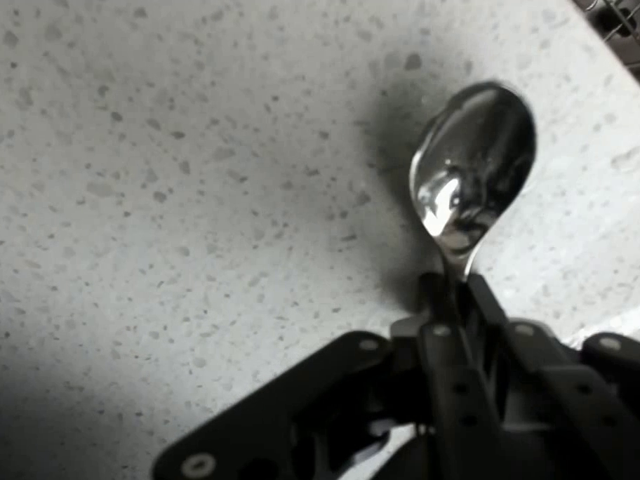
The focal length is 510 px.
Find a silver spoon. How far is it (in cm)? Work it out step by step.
Location: (476, 158)
Endpoints: (427, 231), (515, 94)
Size in pixels = sqrt((515 - 427)^2 + (231 - 94)^2) = 163 px
Real size ≈ 4.3 cm
Distance = focal length * real size / size in pixels = 510 * 4.3 / 163 = 13.5 cm
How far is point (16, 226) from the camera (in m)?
0.151
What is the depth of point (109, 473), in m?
0.205
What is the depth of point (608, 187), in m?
0.154
